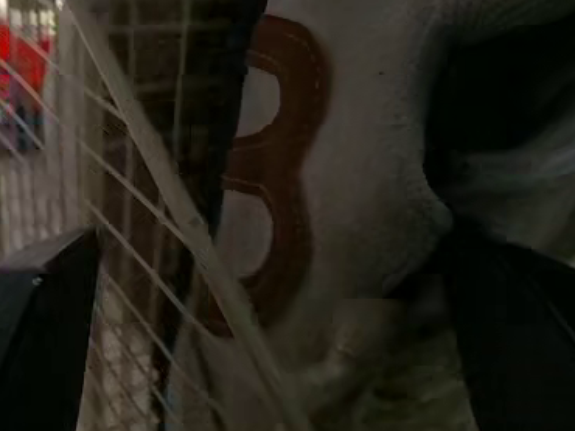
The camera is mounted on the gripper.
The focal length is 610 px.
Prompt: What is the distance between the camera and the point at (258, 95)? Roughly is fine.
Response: around 4 inches

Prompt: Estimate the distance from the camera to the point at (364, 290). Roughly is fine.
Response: around 4 inches

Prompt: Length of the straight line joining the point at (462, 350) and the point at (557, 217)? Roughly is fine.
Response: around 1 inch

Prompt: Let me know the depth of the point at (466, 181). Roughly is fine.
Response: around 4 inches

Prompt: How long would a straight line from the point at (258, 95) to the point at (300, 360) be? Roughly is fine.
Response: around 2 inches

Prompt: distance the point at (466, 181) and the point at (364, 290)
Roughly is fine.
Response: around 1 inch

